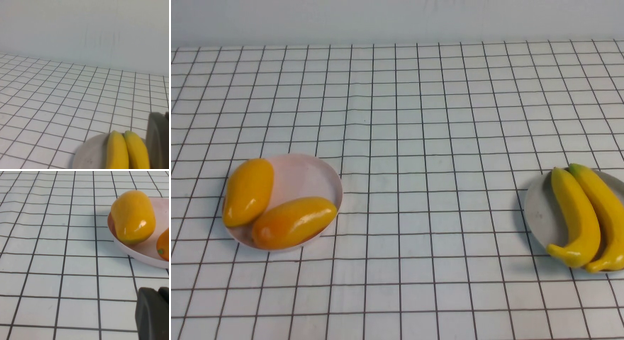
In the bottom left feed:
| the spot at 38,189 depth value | 469mm |
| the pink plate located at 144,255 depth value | 282mm |
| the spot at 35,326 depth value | 227mm |
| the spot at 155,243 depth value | 330mm |
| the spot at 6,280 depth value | 274mm |
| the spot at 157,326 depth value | 74mm |
